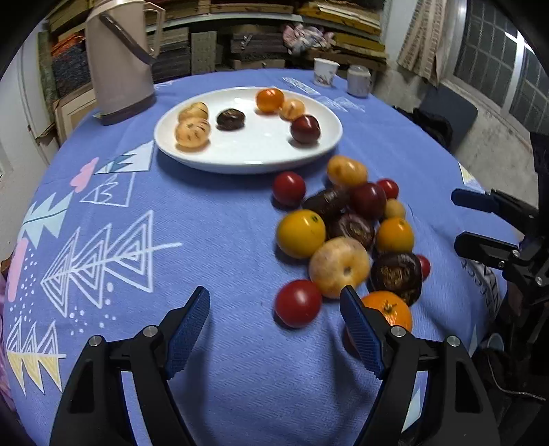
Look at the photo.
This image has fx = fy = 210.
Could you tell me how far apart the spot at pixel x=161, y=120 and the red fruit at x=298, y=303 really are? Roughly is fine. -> 12 inches.
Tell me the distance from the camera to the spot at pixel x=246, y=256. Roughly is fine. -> 7 inches.
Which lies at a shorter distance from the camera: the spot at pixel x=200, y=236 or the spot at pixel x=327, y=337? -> The spot at pixel x=327, y=337.
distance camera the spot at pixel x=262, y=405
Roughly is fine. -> 4 inches.
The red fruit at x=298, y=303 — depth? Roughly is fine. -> 5 inches.
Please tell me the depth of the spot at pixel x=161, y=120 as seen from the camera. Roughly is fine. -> 9 inches.
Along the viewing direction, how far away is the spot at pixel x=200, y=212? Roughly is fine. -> 8 inches.
